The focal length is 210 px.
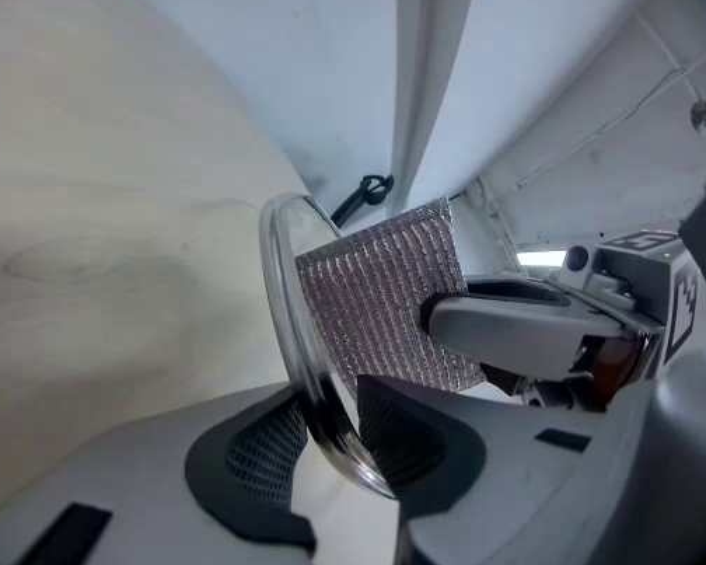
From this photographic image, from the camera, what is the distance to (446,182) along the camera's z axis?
248.7 centimetres

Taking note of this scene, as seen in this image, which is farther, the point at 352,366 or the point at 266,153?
the point at 266,153

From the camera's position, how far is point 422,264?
0.318 feet

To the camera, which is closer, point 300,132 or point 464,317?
point 464,317

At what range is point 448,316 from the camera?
3.49 inches

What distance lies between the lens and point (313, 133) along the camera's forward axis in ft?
2.79

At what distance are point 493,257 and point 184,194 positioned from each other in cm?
469.1

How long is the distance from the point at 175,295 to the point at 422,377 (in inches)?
5.67

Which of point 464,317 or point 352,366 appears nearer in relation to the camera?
point 464,317

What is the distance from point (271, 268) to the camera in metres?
0.10

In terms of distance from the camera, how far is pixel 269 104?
22.34 inches

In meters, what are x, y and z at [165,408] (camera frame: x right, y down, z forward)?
(-0.079, 0.057, 0.064)

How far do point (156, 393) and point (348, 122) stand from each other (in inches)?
46.00

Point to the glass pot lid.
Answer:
(283,311)

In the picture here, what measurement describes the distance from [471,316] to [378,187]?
1173 millimetres

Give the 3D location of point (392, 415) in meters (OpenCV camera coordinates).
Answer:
(0.017, 0.055, 0.080)

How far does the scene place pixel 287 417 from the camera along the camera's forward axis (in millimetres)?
83

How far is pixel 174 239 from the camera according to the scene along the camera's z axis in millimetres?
107
